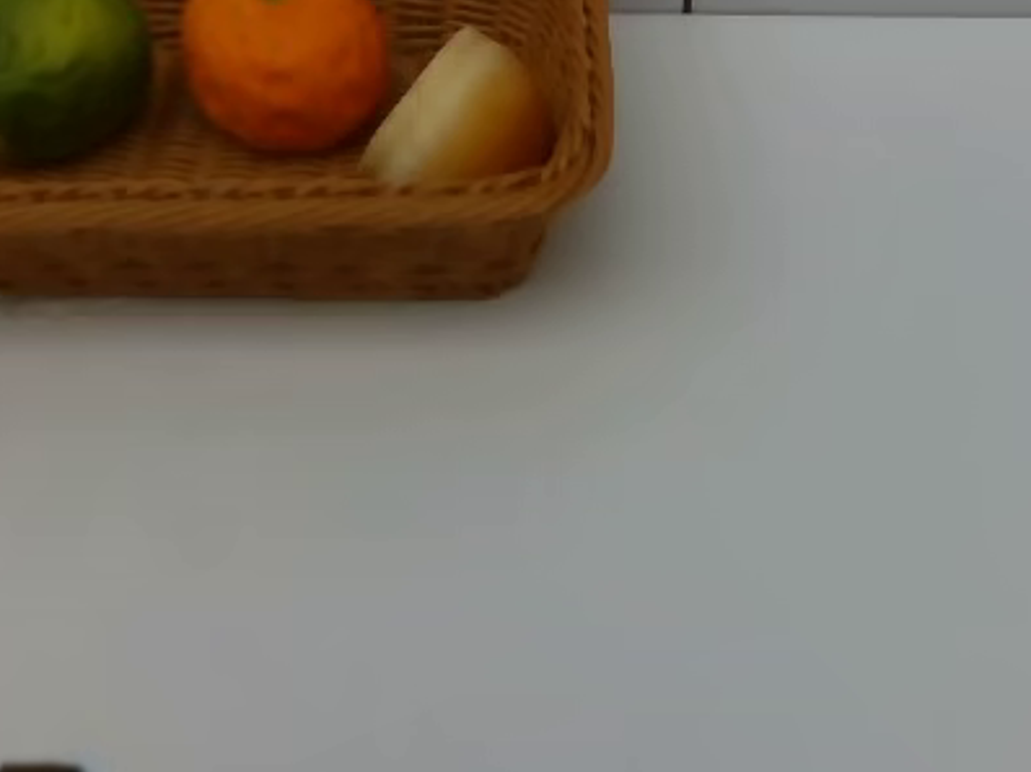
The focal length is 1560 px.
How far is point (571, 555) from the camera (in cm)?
47.3
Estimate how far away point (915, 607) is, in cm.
46.1
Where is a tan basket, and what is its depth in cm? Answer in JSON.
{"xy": [172, 211], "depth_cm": 47.5}
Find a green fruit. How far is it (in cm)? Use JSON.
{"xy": [40, 55], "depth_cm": 52.7}
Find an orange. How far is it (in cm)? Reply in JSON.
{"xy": [281, 37], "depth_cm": 54.5}
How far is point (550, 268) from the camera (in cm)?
56.5
